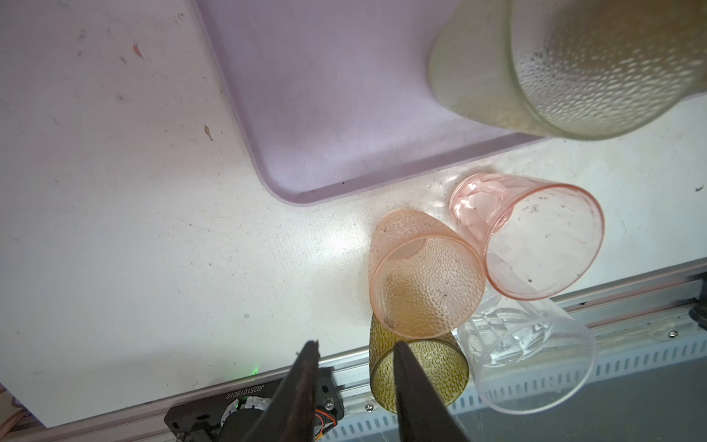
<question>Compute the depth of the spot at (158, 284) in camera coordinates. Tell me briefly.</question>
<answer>The depth is 23.5 cm.</answer>
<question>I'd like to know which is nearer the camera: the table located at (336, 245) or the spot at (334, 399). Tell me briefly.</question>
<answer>It looks like the table located at (336, 245) is nearer.</answer>
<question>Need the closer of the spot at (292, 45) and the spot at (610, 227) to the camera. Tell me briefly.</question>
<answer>The spot at (292, 45) is nearer the lens.</answer>
